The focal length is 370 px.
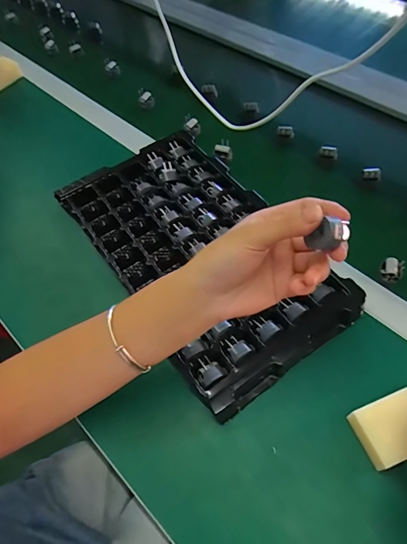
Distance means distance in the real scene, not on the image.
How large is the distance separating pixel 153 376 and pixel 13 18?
92.3 cm

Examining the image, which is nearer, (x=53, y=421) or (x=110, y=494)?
(x=53, y=421)

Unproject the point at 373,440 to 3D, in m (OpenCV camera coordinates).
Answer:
(0.149, 0.148, 0.327)

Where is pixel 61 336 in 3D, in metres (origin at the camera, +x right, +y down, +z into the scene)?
(-0.126, 0.057, 0.331)

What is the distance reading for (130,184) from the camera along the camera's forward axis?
512 millimetres

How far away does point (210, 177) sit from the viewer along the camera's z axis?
510mm

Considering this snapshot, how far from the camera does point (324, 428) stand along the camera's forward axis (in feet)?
1.14

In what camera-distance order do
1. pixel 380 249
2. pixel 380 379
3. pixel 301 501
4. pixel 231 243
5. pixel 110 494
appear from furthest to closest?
pixel 380 249, pixel 110 494, pixel 380 379, pixel 301 501, pixel 231 243

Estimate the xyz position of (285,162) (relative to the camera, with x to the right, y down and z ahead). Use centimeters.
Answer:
(13.1, -17.4, 59.0)

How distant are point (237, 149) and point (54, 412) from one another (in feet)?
1.48

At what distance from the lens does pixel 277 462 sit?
341 mm

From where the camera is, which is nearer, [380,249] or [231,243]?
[231,243]

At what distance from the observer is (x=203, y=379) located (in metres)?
0.37

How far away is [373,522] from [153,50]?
6.207ft

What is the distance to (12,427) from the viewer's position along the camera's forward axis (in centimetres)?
31.2

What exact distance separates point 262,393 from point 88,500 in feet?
0.90

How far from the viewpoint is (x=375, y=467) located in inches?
12.90

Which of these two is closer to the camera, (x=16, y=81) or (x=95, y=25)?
(x=16, y=81)

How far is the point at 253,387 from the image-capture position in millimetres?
373

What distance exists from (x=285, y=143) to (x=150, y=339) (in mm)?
425

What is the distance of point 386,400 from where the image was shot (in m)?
0.34

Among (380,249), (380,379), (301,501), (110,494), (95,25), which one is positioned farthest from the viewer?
(95,25)

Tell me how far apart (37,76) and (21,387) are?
663mm
